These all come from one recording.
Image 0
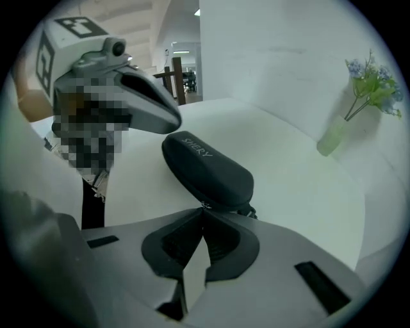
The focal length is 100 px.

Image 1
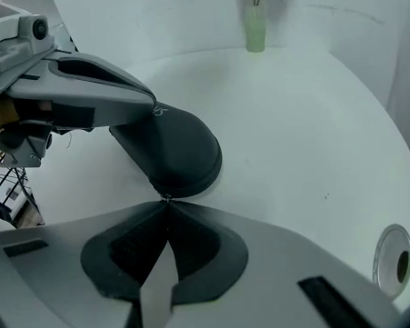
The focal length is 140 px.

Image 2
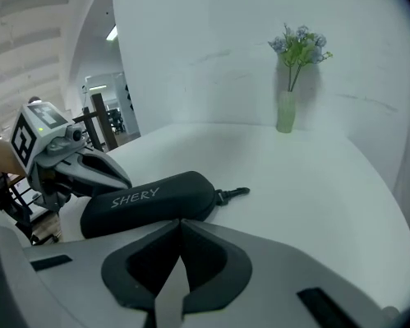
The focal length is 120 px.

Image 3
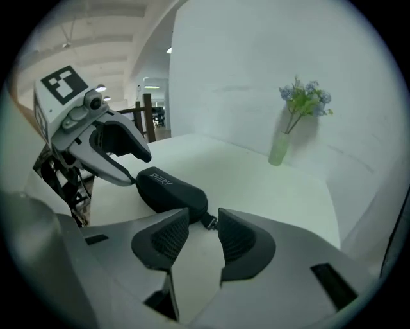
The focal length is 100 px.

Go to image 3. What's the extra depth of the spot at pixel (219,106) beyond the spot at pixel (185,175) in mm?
203 millimetres.

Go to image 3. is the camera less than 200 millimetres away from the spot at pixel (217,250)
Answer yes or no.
Yes.

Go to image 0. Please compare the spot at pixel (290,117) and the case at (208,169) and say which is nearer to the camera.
The case at (208,169).

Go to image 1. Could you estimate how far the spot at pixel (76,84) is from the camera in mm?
49 millimetres.

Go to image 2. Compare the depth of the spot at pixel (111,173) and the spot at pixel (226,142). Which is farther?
The spot at pixel (226,142).

